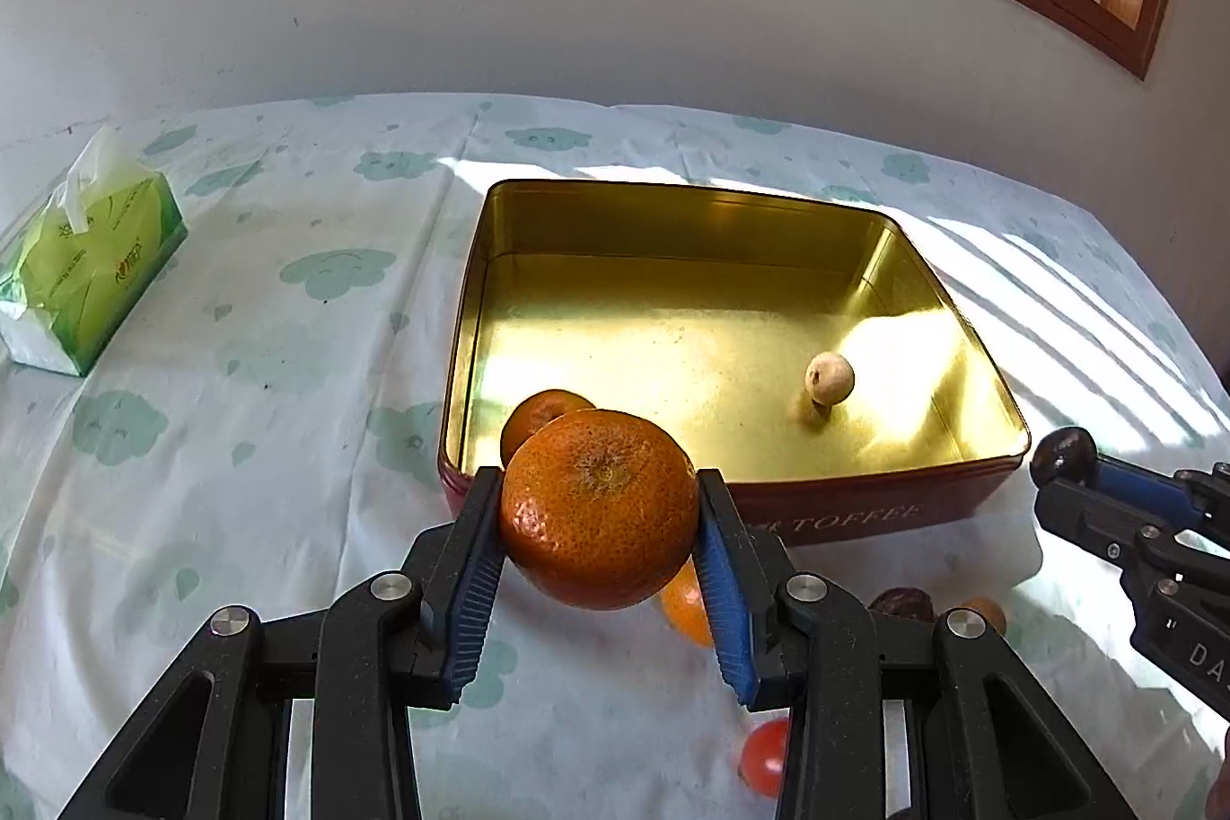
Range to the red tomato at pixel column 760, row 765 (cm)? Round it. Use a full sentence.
The camera is separated from the red tomato at pixel column 760, row 765 by 12 cm.
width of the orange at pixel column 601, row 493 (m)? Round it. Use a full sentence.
A gripper closing on the orange at pixel column 601, row 493 needs an opening of about 0.04 m.
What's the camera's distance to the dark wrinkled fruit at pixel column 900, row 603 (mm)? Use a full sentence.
Looking through the camera, the dark wrinkled fruit at pixel column 900, row 603 is about 156 mm away.
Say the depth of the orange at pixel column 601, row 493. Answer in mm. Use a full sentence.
In this image, the depth of the orange at pixel column 601, row 493 is roughly 96 mm.
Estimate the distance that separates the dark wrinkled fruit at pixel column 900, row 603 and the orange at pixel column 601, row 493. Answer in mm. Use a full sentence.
Between the dark wrinkled fruit at pixel column 900, row 603 and the orange at pixel column 601, row 493, the distance is 138 mm.
